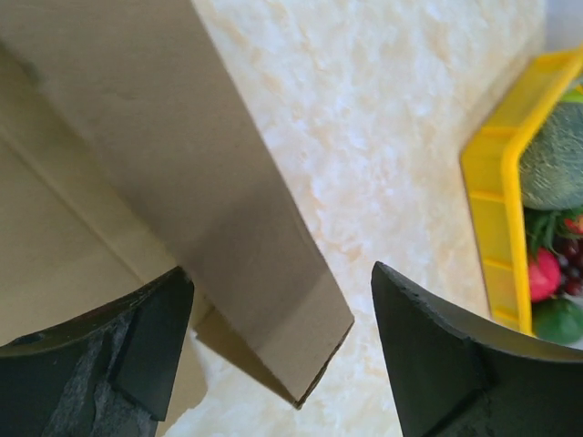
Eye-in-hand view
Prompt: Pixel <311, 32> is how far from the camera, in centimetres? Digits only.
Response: 23.3

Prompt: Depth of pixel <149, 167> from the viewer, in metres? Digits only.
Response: 0.093

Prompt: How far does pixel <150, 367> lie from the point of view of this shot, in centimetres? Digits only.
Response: 10.1

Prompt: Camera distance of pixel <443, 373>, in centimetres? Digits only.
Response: 8.1

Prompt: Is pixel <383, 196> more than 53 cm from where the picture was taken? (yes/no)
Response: No.

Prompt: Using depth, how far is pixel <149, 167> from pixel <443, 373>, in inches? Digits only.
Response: 3.5

